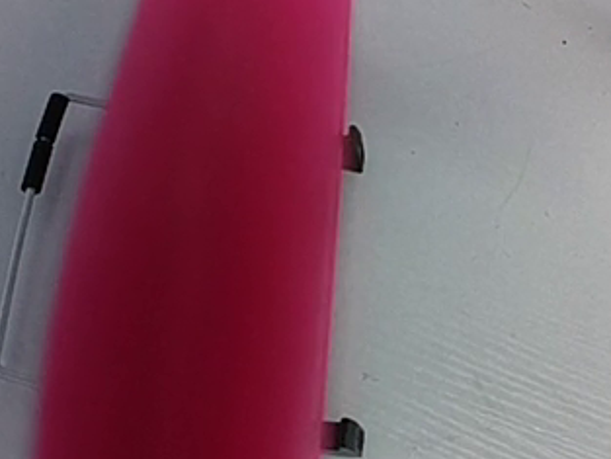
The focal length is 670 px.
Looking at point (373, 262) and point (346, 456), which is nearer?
point (346, 456)

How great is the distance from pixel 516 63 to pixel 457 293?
0.195 m

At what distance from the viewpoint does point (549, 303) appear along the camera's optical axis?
361 millimetres

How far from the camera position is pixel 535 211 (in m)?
0.390

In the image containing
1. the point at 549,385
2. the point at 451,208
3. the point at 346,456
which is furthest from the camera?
the point at 451,208

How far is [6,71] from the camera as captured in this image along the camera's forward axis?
0.362 metres

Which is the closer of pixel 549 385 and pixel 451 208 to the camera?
pixel 549 385

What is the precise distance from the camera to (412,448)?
307 millimetres

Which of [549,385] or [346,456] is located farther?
[549,385]

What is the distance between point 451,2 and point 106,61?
25.4 cm

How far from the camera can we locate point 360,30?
431 millimetres

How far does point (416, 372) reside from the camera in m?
0.326

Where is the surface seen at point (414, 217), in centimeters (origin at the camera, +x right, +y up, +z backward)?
(6.1, 0.7, -36.9)

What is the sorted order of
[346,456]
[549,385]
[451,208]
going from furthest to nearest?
[451,208] > [549,385] > [346,456]

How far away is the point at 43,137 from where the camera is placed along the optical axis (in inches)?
13.34

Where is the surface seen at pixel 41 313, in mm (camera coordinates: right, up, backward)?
(-127, -41, -301)

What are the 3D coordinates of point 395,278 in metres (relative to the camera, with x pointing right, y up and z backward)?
(0.047, -0.026, -0.348)

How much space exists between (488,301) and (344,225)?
0.090m

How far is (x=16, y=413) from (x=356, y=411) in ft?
0.523

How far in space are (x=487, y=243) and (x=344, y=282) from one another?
0.301 ft

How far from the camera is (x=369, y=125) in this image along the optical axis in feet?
1.291

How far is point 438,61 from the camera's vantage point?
43.3 cm

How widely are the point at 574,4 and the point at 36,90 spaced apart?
0.423 metres
